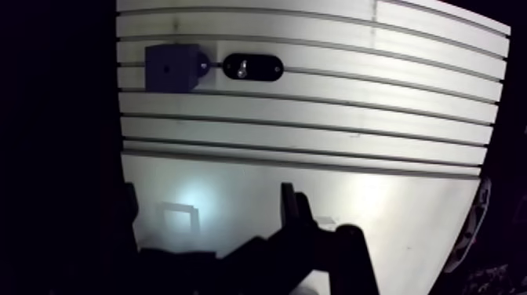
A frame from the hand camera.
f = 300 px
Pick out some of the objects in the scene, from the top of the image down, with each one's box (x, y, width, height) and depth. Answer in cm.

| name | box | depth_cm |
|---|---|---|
| purple box | [145, 44, 54, 49] | 44.4 |
| black oval plate | [222, 53, 62, 29] | 49.6 |
| metal hook | [237, 60, 10, 18] | 46.6 |

